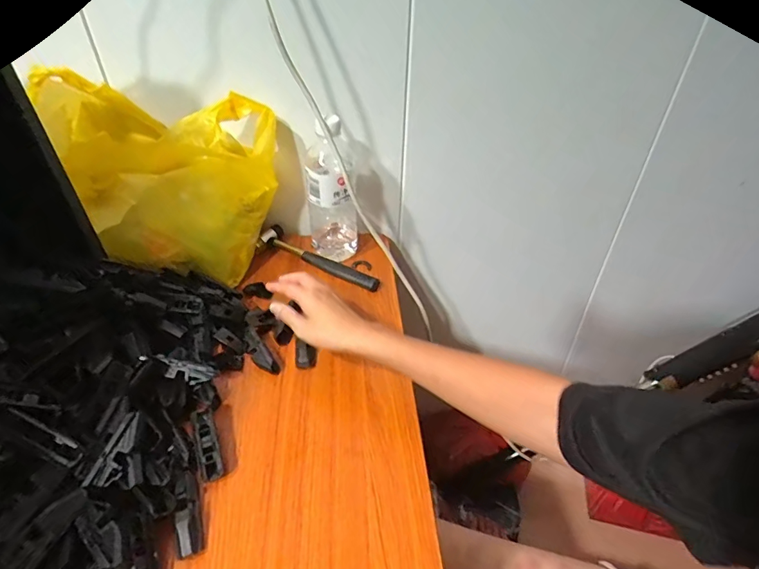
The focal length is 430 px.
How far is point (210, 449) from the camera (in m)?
0.409
